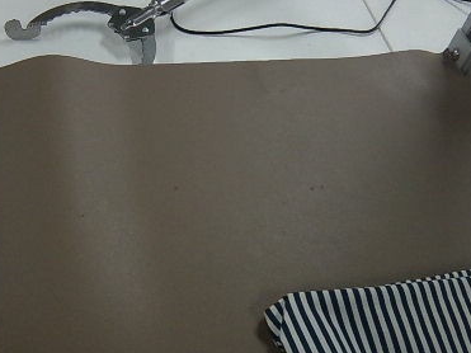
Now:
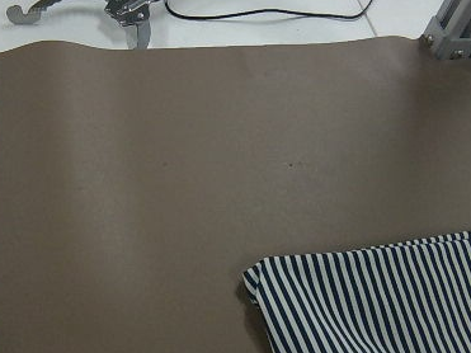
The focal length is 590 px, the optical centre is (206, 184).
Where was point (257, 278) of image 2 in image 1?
[280, 317]
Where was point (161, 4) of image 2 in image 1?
[167, 18]
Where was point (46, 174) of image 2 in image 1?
[45, 200]
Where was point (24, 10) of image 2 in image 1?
[23, 25]
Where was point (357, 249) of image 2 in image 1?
[391, 283]
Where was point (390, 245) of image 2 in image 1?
[427, 278]
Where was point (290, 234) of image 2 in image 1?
[314, 265]
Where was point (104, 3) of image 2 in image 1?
[107, 17]
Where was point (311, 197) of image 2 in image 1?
[336, 224]
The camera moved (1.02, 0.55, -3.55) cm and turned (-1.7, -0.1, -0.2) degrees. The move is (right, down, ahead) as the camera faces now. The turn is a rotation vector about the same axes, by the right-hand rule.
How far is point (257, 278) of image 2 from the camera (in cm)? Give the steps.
Same point in image 1: (280, 317)
Lens distortion: small
Without the rotation = (280, 317) rotated by (1.7, 0.1, 0.2) degrees = (280, 299)
Disparity in x = 280 - 257 = 23 px
Pixels from centre = 280 - 206 = 74 px
Depth = (focal length * move right - pixels from centre * move ahead) / disparity = (590 * 1.02 - 74 * (-3.55)) / 23 = (601.8 - (-262.7)) / 23 = 864.5 / 23 = 37.6 cm
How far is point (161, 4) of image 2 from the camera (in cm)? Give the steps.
Same point in image 1: (167, 18)
Lens distortion: small
Without the rotation = (167, 18) rotated by (1.7, 0.1, 0.2) degrees = (168, -1)
Disparity in x = 168 - 161 = 7 px, too small to triangulate
Estimated depth ~ 67.5 cm
